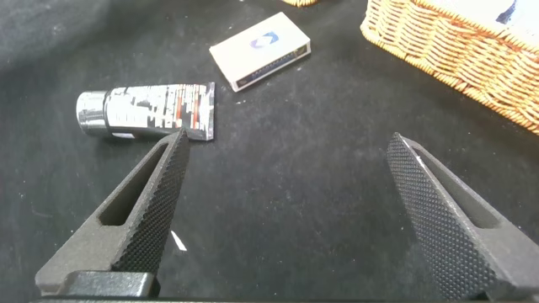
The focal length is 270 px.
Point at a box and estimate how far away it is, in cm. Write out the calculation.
Position in the image: (272, 45)
Edges: (222, 70), (300, 30)
Span in pixels = sqrt((300 - 222)^2 + (70 - 30)^2) = 88 px
Physical span ≈ 9.6 cm
Distance = focal length * physical span / span in pixels = 270 * 9.6 / 88 = 29.5 cm
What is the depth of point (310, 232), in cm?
21.4
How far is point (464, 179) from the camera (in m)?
0.212
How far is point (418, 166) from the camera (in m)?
0.094
